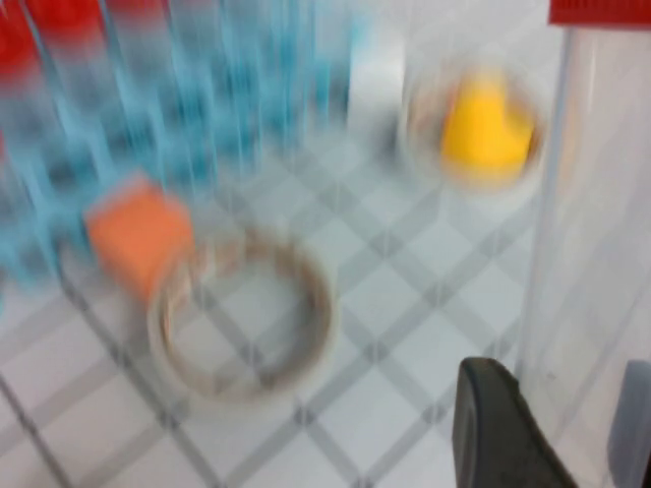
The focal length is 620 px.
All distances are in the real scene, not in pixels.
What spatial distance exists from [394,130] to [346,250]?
0.095m

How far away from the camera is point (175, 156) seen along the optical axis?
31.6cm

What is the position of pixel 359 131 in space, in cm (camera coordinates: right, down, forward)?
(2.1, -7.7, 40.3)

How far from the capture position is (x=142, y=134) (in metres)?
0.321

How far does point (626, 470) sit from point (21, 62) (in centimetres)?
25.9

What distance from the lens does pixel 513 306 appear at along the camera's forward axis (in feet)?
1.115

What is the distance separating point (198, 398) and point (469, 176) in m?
0.202

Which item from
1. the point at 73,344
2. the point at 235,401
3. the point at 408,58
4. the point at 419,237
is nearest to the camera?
the point at 235,401

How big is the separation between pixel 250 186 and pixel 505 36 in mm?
243

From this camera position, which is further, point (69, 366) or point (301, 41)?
point (301, 41)

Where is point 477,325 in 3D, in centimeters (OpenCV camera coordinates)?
(8.0, 4.1, 33.1)

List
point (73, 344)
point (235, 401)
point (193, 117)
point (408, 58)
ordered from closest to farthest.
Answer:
1. point (235, 401)
2. point (73, 344)
3. point (193, 117)
4. point (408, 58)

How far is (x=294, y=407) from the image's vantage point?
0.296m

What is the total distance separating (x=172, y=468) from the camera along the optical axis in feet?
0.904

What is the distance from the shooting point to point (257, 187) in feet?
1.225

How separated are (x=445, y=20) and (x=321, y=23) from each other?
14.2 centimetres

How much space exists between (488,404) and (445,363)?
0.751 ft

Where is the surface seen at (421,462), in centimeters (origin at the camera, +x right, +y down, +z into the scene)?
(4.3, 9.8, 28.6)

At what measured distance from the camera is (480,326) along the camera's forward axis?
331 mm

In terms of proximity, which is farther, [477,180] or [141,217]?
[477,180]

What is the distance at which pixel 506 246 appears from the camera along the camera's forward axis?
1.191ft

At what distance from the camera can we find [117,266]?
1.014ft

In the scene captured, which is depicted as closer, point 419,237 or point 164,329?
point 164,329
